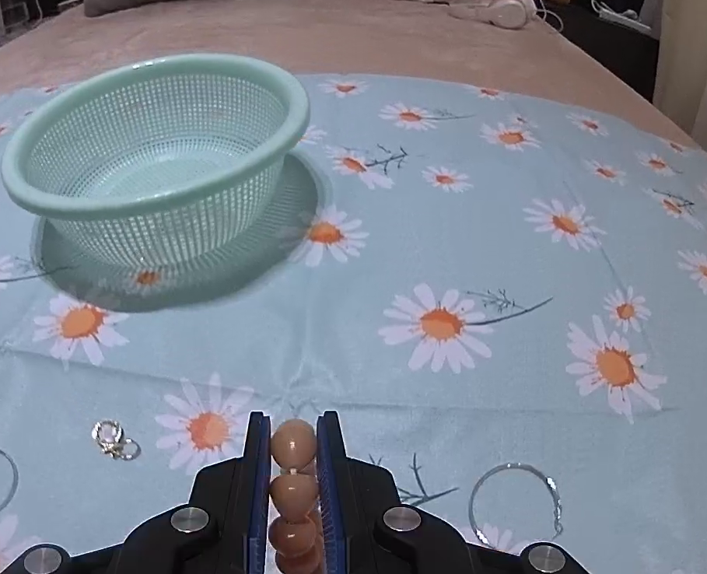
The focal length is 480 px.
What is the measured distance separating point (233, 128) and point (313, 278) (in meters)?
0.174

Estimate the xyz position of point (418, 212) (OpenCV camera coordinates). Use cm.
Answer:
(4.7, -5.3, 33.8)

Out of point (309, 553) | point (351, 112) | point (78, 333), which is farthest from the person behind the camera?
point (351, 112)

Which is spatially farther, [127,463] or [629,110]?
[629,110]

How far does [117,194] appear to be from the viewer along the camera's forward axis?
1.106 ft

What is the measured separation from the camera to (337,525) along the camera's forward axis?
0.073 m

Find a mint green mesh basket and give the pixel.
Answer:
[294,102]

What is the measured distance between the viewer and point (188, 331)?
0.806 ft

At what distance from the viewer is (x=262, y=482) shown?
0.083 metres

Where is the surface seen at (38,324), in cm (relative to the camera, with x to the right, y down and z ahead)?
(-18.4, 2.1, 23.7)

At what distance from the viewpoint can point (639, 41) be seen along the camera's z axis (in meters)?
1.209

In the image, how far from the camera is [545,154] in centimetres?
43.0

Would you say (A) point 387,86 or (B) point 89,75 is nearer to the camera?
(A) point 387,86

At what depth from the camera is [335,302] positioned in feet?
0.879

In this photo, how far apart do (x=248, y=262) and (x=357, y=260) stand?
6.7 cm

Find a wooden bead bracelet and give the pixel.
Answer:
(294,491)

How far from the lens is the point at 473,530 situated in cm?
18.2

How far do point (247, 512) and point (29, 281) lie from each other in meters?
0.274

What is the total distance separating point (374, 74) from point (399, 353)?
0.445m
